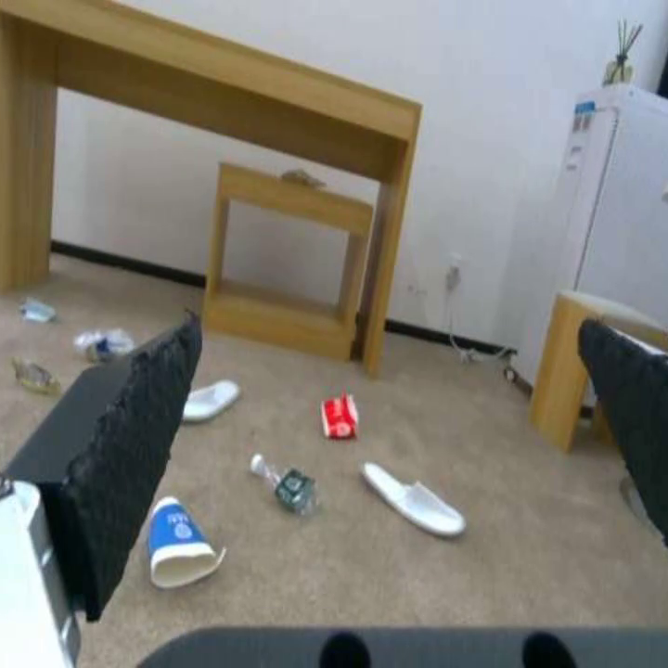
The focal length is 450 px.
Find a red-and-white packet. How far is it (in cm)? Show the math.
Position in the image: (340, 415)
Edge pixels: (321, 418), (357, 415)
Size in pixels = √((357 − 321)² + (418 − 415)²) = 36 px
True size ≈ 10.5 cm
Depth = focal length × true size ÷ size in pixels = 450 × 10.5 ÷ 36 = 131.2 cm
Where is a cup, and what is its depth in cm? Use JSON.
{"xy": [177, 546], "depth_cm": 71.6}
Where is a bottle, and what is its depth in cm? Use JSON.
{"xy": [287, 482], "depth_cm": 96.2}
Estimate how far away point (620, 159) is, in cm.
172.7
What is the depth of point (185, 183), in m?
2.112
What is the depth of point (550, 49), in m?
2.210
